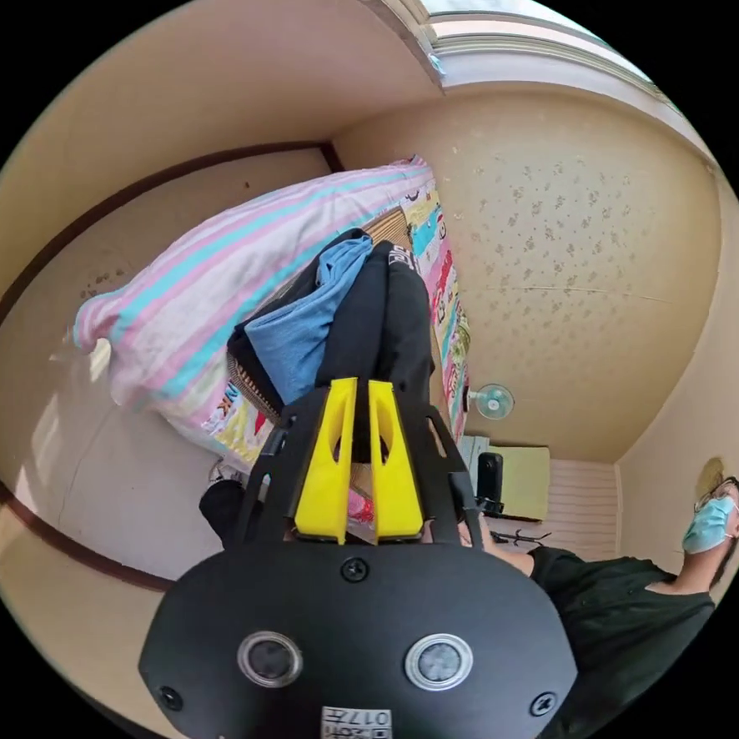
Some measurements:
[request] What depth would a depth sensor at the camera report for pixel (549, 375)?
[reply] 210cm
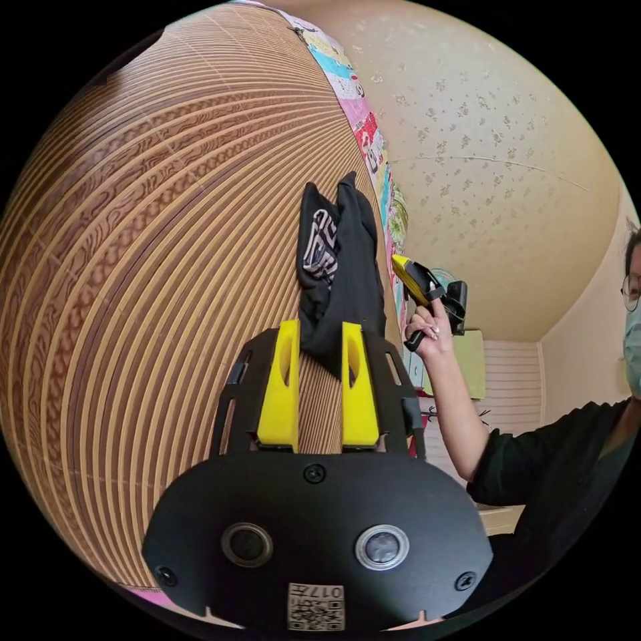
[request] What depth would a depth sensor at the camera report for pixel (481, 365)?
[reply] 227cm
